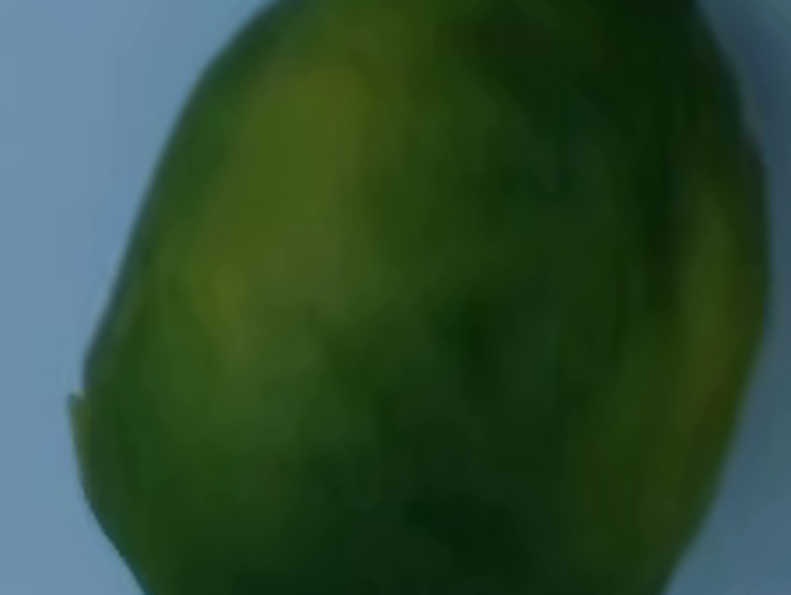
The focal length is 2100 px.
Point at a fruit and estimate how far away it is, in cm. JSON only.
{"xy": [425, 344], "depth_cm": 17.7}
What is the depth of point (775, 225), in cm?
23.4
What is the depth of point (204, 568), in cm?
18.3
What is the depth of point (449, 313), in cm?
17.7
